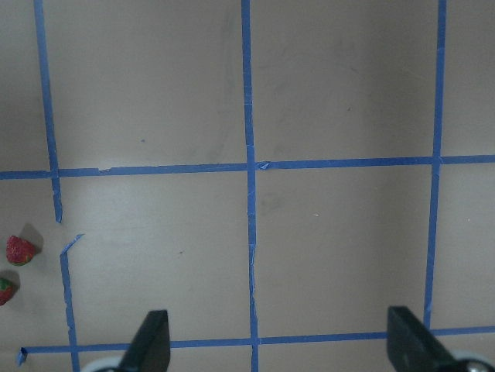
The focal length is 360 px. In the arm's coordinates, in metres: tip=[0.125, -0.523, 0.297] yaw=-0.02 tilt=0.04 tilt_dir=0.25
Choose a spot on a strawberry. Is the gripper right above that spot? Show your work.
Strawberry: at (21, 249)
Spot straight below the gripper: (252, 210)
Offset right in the image: about -0.280 m
Offset up in the image: about -0.035 m
Image right, in the arm's axes = (cos(yaw), sin(yaw)) = (cos(-0.02), sin(-0.02)) = (1.000, -0.020)
Image up, in the arm's axes = (-sin(yaw), cos(yaw)) = (0.020, 1.000)
Move = offset right * image right + offset up * image up = -0.280 * (1.000, -0.020) + (-0.035) * (0.020, 1.000) = (-0.281, -0.029) m
Target = tip + move = (0.125, -0.523) + (-0.281, -0.029) = (-0.156, -0.552) m
Length of the move = sqrt((-0.281)^2 + (-0.029)^2) = 0.282 m
Lined up (within 0.02 m)? 0.282 >= 0.02, so no
